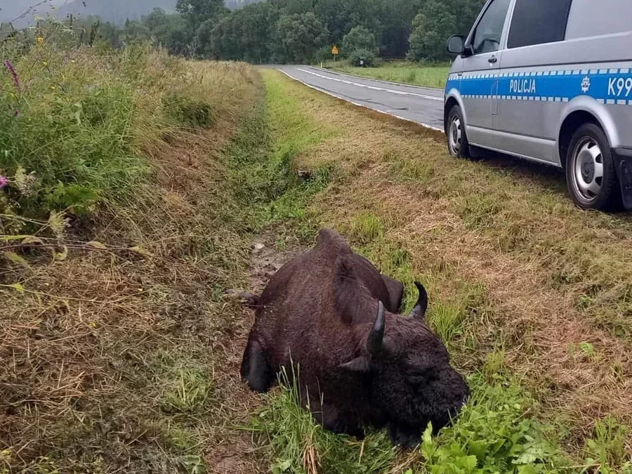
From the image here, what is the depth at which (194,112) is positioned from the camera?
9902mm

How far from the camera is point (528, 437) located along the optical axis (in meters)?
2.81

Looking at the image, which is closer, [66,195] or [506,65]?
[66,195]

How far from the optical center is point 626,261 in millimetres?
4206

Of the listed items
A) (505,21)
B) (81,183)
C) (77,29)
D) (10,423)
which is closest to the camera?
(10,423)

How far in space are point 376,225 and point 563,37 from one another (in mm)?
2558

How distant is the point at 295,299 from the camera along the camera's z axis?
407cm

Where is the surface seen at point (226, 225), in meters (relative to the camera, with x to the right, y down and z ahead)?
(-1.01, -0.13, 6.53)

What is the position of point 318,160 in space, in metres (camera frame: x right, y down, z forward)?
(0.03, -1.14, 8.63)

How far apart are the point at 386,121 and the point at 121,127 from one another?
6984 millimetres

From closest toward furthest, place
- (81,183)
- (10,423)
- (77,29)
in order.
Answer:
(10,423), (81,183), (77,29)

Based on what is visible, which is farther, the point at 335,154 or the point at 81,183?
the point at 335,154

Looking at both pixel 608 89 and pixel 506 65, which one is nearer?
pixel 608 89

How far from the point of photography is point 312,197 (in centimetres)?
758

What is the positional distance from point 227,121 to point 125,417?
9.67 m

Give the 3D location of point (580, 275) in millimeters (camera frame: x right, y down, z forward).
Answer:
(1885, 276, 4175)

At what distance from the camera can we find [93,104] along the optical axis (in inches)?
244

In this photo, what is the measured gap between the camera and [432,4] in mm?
68380

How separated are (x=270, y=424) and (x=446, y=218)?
122 inches

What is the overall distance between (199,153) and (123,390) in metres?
5.58

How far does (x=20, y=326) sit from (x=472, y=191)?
4595 mm

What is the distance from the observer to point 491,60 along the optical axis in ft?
23.1

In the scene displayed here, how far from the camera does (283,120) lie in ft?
47.3
